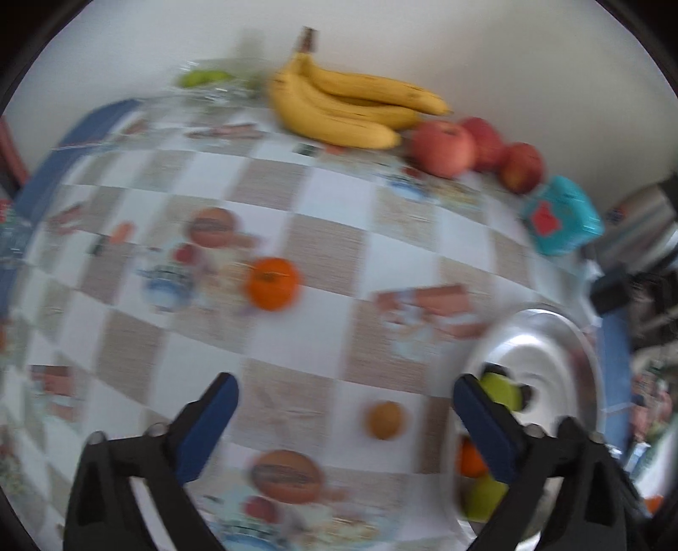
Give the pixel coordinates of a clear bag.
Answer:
[204, 79]

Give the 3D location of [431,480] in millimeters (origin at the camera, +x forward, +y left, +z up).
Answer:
(151, -65, -134)

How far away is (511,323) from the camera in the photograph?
17.2 centimetres

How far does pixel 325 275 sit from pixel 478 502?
19.9cm

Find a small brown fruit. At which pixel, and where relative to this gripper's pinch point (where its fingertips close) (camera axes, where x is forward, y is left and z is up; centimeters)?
[384,420], offset (1.7, -2.6, -4.1)

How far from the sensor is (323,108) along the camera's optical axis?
0.780ft

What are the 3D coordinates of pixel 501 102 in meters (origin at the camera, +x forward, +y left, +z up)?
(0.247, -0.233, 0.287)

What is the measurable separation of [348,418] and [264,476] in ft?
0.230

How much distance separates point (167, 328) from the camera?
0.521 feet

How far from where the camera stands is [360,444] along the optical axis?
15.5cm

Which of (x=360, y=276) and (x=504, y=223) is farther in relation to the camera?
(x=504, y=223)

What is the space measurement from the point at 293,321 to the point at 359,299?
0.051 metres

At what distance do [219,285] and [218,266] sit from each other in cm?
1.6

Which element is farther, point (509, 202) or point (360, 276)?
point (509, 202)

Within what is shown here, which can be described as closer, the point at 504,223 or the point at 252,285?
the point at 252,285

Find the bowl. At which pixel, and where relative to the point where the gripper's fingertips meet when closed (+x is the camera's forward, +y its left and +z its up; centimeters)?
(564, 339), offset (6.5, -22.9, -0.8)

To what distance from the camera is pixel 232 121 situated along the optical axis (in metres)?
0.251

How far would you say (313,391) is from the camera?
16.3 centimetres

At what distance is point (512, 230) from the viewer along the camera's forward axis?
0.257 metres

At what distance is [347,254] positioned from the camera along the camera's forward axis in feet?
0.663
